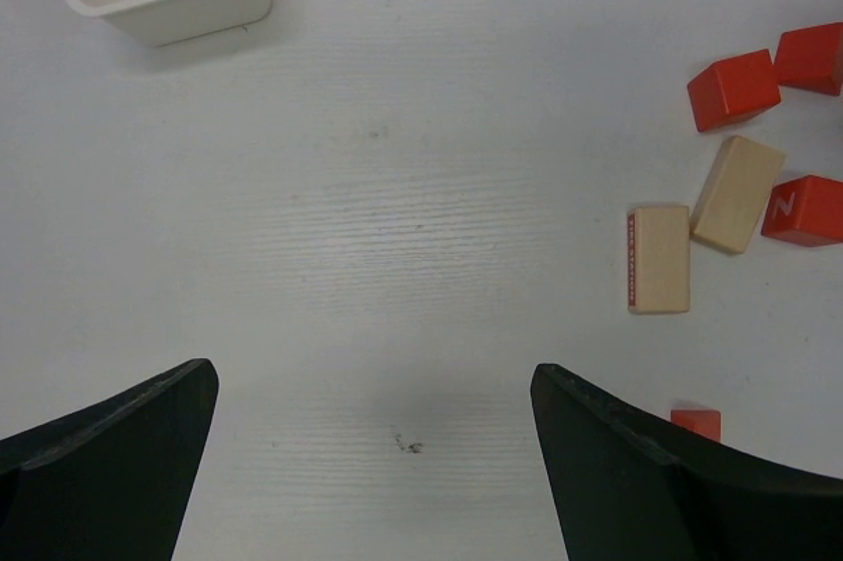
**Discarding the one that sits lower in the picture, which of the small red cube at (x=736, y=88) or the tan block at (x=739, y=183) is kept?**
the small red cube

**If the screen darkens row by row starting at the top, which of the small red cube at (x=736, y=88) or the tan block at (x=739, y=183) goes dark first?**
the small red cube

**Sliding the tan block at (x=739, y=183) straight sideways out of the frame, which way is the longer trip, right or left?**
left

